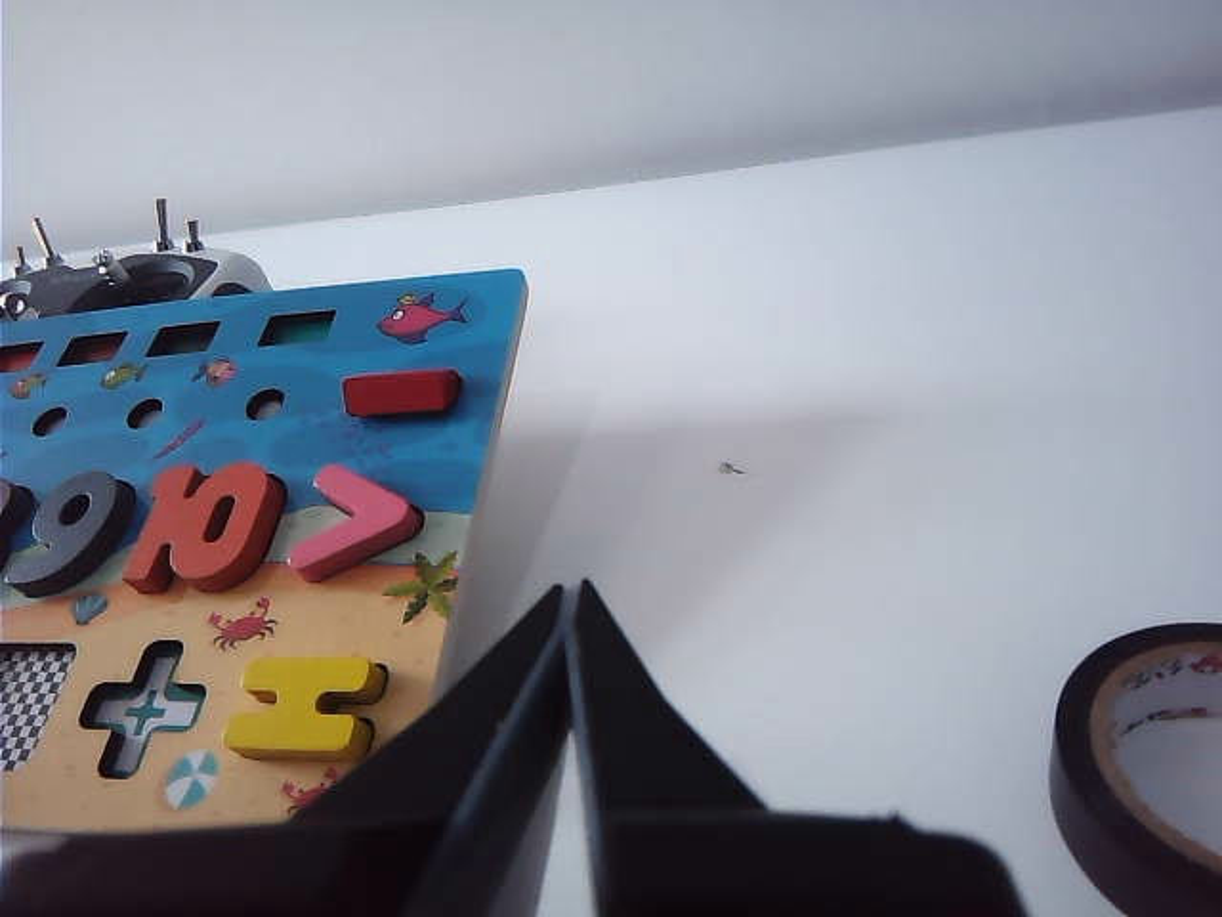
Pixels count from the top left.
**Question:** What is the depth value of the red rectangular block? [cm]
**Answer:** 25.8

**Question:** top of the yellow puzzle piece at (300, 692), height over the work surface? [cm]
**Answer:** 2.8

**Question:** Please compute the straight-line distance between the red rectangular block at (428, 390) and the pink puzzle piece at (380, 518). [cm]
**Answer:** 4.4

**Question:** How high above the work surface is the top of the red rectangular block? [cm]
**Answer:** 5.8

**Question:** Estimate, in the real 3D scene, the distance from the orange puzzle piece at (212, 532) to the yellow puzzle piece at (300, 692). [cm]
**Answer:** 6.5

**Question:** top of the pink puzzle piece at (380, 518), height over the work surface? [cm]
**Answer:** 4.3

